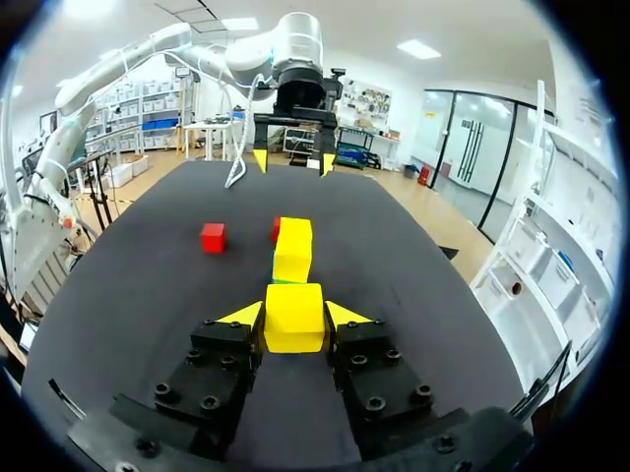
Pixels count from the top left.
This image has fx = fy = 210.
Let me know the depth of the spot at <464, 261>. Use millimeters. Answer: 1766
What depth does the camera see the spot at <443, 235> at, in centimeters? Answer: 217.1
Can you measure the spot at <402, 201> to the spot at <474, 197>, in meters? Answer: 1.594
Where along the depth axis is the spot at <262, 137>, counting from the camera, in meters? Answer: 0.294
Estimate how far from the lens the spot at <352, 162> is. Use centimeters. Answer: 402.6
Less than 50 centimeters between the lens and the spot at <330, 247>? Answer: yep
